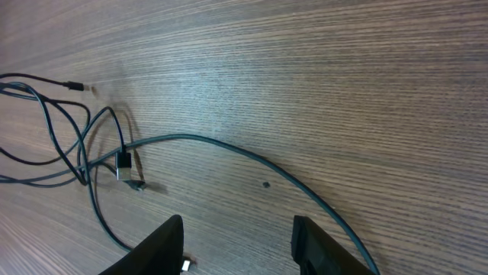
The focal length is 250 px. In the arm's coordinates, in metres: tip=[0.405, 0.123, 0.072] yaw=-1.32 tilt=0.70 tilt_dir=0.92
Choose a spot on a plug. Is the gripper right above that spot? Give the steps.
Plug: pixel (123, 156)
Spot straight below the gripper: (299, 199)
Gap right in the image ≈ -0.178 m
Gap up in the image ≈ 0.029 m
Image right, in the arm's axes = (cos(yaw), sin(yaw)) = (cos(-1.32), sin(-1.32)) = (0.248, -0.969)
Image up, in the arm's axes = (-sin(yaw), cos(yaw)) = (0.969, 0.248)
Move = gap right × image right + gap up × image up = -0.178 × (0.248, -0.969) + 0.029 × (0.969, 0.248) = (-0.016, 0.180) m
New position = tip + move = (0.405, 0.123) + (-0.016, 0.180) = (0.389, 0.303) m
Distance to move = √((-0.016)² + 0.180²) = 0.181 m
Lined up (within 0.02 m)? 0.181 ≥ 0.02, so no
